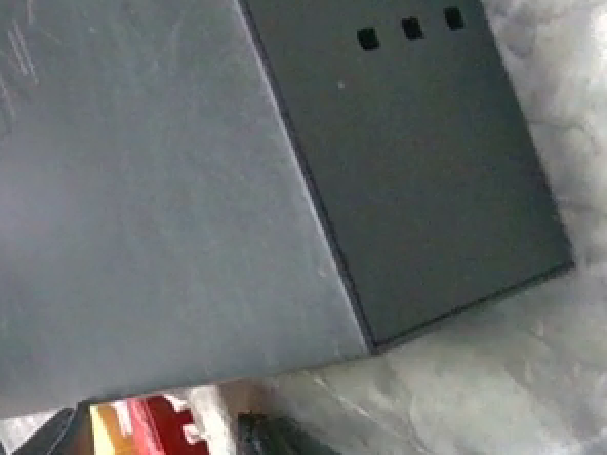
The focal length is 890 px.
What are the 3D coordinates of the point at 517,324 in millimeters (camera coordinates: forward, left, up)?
(95, -22, -10)

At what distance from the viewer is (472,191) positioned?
8.1cm

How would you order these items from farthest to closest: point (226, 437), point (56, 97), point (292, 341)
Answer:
point (226, 437), point (56, 97), point (292, 341)

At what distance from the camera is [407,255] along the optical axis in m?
0.075

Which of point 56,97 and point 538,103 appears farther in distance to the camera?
point 56,97

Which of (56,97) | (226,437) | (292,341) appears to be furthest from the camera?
(226,437)

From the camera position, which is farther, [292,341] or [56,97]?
[56,97]

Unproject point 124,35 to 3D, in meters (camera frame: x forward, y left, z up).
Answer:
(0.092, 0.019, 0.020)

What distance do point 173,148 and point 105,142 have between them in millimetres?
17

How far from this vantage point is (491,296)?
8.0cm

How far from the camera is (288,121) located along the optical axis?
0.239 ft

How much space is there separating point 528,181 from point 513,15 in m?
0.015

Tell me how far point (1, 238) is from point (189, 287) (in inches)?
2.82

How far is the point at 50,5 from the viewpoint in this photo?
0.348 feet

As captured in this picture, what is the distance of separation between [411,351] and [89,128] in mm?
48

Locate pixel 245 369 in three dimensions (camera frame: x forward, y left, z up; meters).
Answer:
(0.089, 0.006, -0.014)

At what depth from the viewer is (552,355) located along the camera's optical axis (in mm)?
92

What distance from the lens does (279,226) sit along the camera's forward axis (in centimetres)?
7.6

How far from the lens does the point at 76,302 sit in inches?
5.13

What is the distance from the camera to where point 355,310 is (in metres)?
0.071

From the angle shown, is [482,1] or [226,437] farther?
[226,437]

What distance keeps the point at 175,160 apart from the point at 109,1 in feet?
0.060
